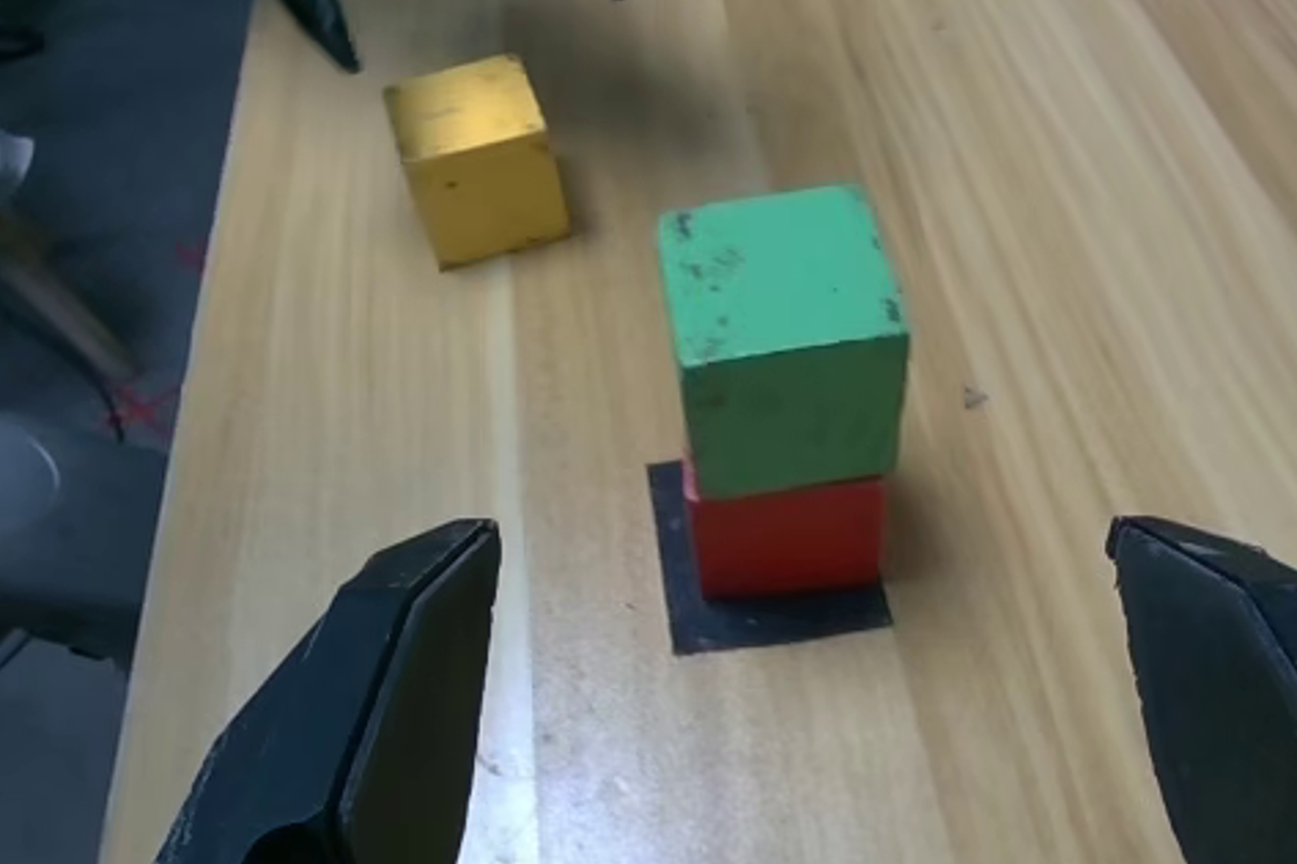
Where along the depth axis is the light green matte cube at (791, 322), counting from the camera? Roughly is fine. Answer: about 7 inches
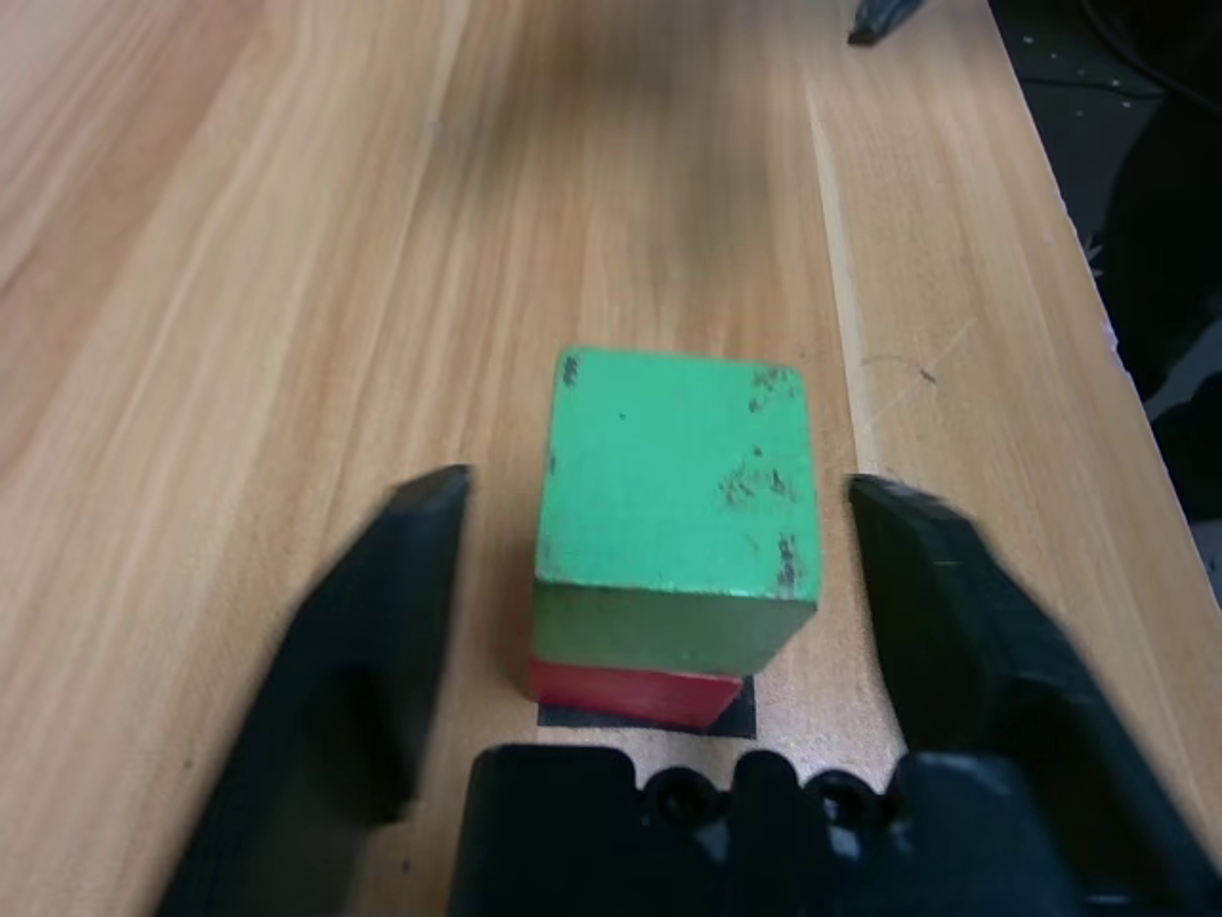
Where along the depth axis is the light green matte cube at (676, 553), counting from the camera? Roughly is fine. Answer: about 4 inches
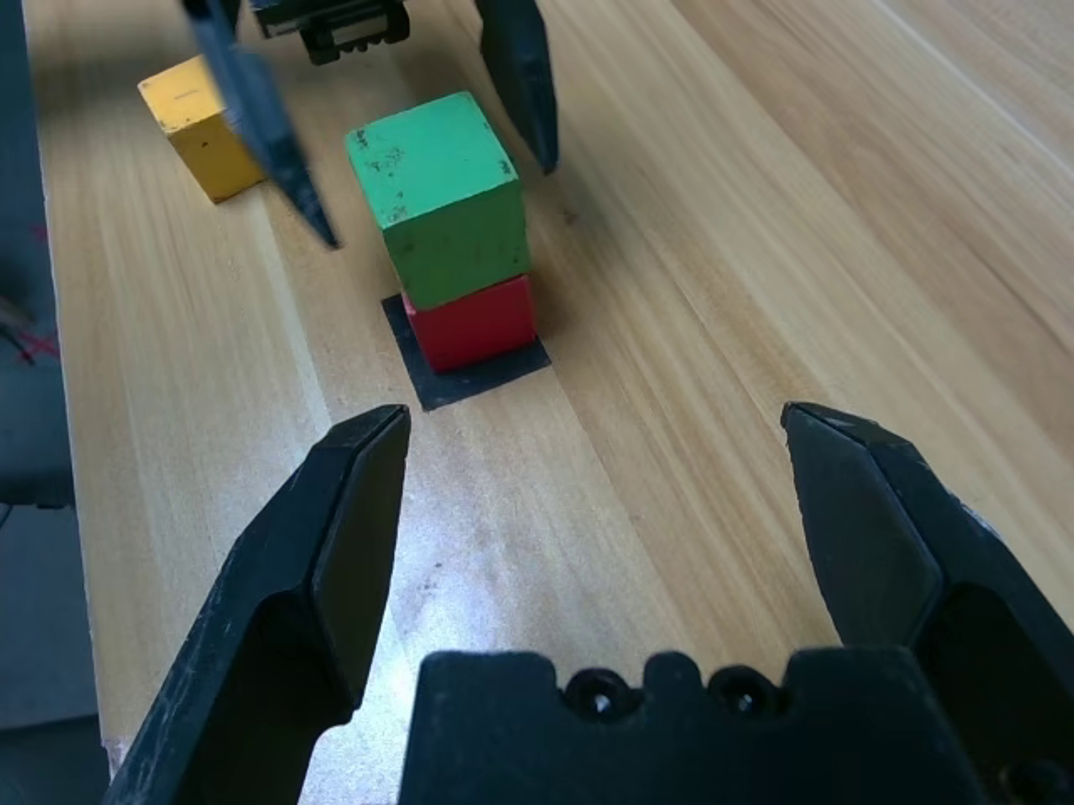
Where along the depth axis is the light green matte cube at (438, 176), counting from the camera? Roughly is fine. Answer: about 7 inches
